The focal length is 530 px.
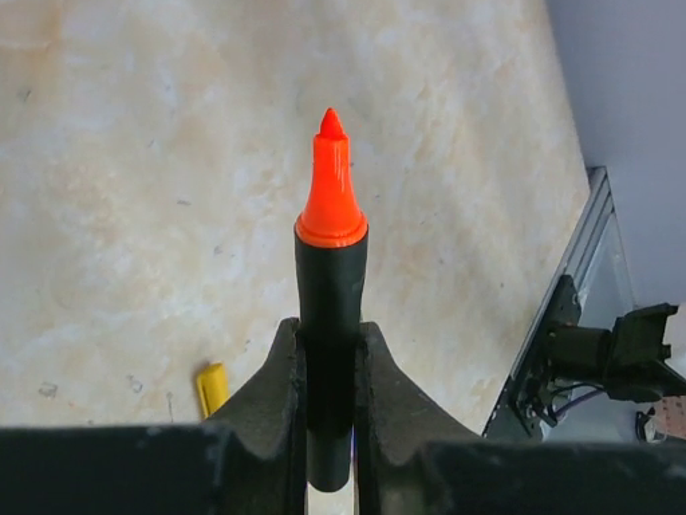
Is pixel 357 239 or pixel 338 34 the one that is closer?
pixel 357 239

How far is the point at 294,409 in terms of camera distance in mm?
86

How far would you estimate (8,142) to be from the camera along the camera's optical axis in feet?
0.671

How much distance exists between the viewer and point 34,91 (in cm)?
21.1

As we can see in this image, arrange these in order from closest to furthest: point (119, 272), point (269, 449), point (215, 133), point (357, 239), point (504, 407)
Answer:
point (269, 449)
point (357, 239)
point (119, 272)
point (215, 133)
point (504, 407)

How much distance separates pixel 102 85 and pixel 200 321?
121 millimetres

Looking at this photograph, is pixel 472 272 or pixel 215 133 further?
pixel 472 272

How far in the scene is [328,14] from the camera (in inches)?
13.33

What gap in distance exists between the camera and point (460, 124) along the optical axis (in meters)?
0.464

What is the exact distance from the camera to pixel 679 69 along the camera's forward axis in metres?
0.637

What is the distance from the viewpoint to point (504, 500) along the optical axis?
0.103 feet

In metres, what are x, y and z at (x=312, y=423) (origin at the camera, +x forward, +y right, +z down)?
(0.132, -0.008, 0.042)

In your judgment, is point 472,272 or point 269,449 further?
point 472,272

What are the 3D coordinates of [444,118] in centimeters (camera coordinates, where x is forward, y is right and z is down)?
(44.5, 8.5, -11.7)

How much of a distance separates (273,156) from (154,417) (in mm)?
156

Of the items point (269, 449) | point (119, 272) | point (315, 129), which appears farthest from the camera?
point (315, 129)

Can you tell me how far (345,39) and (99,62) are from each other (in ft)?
0.568

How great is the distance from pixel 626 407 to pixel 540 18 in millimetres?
633

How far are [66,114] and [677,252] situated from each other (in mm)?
851

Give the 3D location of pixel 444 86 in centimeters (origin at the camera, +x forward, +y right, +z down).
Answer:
(44.4, 8.5, -14.4)

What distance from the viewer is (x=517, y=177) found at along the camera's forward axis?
1.816ft

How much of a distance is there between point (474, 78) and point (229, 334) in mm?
340

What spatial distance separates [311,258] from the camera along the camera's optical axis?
0.111 meters
